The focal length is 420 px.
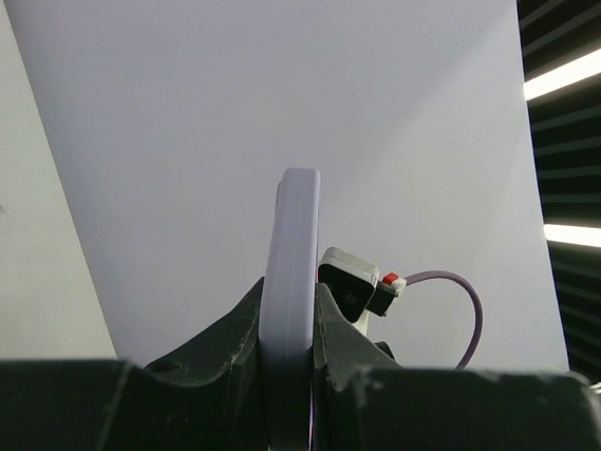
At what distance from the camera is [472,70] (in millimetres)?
833

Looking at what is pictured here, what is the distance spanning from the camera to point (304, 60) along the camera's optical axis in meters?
0.784

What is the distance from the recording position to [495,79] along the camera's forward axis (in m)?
0.843

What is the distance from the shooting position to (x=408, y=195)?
83.9 centimetres

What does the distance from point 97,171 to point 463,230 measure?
28.41 inches

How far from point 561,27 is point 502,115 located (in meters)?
1.663

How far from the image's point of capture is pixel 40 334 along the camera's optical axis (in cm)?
53.0

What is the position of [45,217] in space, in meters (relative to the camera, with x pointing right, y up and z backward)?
(-0.383, 0.012, -0.627)

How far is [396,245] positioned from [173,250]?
0.437 metres

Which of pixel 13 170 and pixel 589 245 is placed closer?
pixel 13 170

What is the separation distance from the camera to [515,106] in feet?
2.807

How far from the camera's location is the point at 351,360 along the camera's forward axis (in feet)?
0.255

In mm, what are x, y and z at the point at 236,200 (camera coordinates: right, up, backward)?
(-121, 47, -786)

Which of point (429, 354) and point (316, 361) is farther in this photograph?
point (429, 354)

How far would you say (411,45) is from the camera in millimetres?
811

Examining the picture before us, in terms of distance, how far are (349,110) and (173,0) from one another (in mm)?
370

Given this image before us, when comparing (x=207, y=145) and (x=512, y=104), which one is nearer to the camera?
(x=207, y=145)

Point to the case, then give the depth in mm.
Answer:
[294,258], 107 mm
